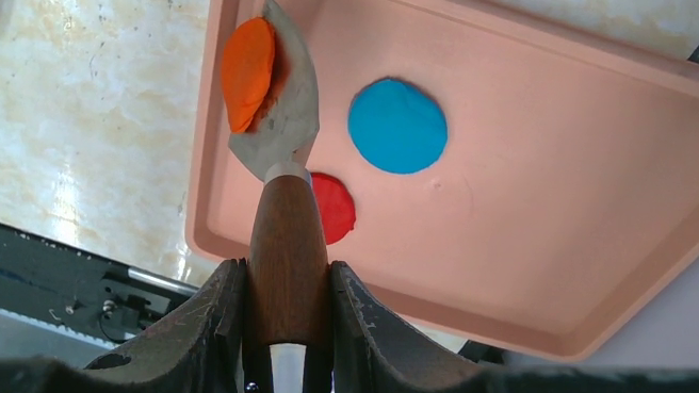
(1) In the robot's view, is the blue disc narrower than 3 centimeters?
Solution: no
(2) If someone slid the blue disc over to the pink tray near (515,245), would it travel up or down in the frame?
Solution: down
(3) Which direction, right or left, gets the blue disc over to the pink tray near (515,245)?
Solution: right
